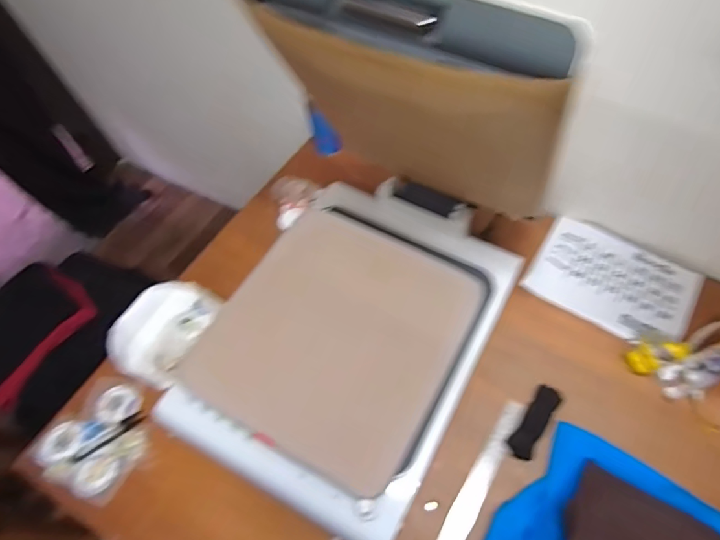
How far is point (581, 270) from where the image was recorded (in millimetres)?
870

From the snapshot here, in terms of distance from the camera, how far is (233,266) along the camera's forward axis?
1.004 m

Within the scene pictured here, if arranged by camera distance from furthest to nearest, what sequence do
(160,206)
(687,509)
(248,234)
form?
(160,206), (248,234), (687,509)

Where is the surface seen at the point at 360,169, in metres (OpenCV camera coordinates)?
(0.008, -0.255, 1.137)

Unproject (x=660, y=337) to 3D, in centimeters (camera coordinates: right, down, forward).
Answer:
(56.8, 12.8, 79.1)

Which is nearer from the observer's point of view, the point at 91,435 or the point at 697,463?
the point at 697,463

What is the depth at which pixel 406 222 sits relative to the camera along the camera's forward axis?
2.744ft

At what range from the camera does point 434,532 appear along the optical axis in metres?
0.692

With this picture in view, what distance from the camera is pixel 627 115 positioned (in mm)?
809

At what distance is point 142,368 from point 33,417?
501mm

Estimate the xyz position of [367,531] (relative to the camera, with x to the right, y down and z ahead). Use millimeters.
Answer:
(14, 367, 644)

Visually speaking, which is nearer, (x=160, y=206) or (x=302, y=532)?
(x=302, y=532)

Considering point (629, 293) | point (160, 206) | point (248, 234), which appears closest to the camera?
point (629, 293)

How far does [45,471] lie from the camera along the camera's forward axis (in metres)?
0.810

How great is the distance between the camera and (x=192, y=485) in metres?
0.766

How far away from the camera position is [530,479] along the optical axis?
702 mm

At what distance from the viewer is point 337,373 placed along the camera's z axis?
734 mm

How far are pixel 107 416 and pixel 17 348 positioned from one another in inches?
29.49

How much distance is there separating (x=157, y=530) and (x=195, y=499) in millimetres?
73

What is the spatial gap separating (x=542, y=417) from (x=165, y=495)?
62.9 cm

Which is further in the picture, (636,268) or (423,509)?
(636,268)

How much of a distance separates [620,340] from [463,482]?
0.389 metres

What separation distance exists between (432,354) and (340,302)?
17.7cm
